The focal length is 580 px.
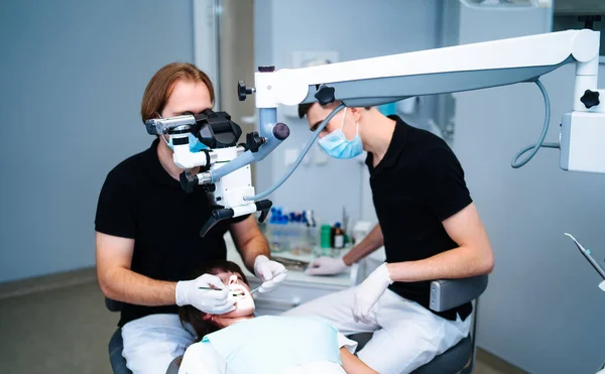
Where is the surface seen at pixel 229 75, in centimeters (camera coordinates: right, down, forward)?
(-46, -70, 362)

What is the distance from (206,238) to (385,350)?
665 mm

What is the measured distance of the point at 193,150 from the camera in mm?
1442

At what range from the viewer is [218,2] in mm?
3582

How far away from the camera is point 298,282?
225cm

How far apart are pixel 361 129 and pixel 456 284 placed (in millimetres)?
554

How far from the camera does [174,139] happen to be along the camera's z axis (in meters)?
1.23

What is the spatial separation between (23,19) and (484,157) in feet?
8.62

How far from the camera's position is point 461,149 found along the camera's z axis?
2.68 metres

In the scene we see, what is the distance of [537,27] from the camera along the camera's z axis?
7.37 ft

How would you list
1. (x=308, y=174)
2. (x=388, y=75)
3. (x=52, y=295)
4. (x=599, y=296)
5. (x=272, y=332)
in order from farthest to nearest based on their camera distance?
(x=52, y=295) → (x=308, y=174) → (x=599, y=296) → (x=272, y=332) → (x=388, y=75)

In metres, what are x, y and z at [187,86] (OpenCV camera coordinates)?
(-0.34, -0.29, 1.70)

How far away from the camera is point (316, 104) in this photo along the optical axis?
181 cm

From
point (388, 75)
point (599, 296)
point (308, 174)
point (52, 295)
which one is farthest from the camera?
point (52, 295)

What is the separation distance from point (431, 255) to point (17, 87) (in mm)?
2683

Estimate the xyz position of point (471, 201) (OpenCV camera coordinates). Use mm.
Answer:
(483, 40, 1662)

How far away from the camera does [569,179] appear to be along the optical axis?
222cm

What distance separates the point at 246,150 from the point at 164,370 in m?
0.73

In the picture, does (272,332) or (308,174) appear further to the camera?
(308,174)

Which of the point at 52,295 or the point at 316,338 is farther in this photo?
the point at 52,295

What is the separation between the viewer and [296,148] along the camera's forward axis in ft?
8.93

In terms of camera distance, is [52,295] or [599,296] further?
[52,295]

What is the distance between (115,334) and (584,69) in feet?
4.98
